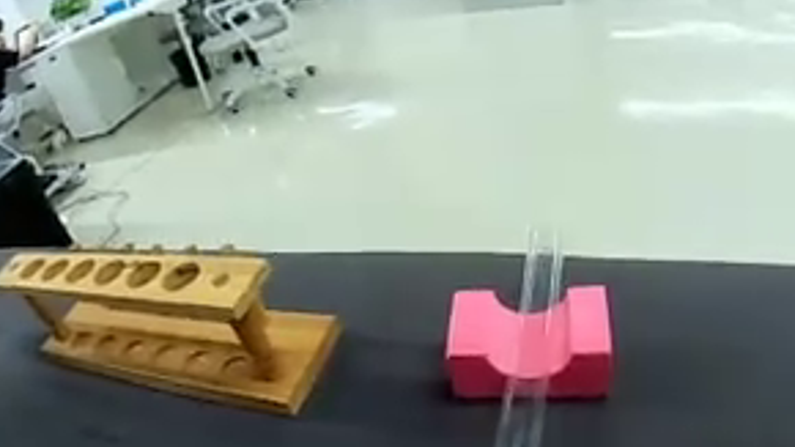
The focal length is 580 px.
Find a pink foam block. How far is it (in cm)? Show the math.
Pixel: (494, 344)
Opposite edges: (448, 341), (609, 341)
Apparent size = 609 − 448 = 161 px
Actual size ≈ 7.8 cm
Depth = focal length × actual size ÷ apparent size = 580 × 7.8 ÷ 161 = 28.1 cm
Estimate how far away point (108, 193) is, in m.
2.744
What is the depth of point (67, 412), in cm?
36.0
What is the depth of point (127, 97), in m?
3.622
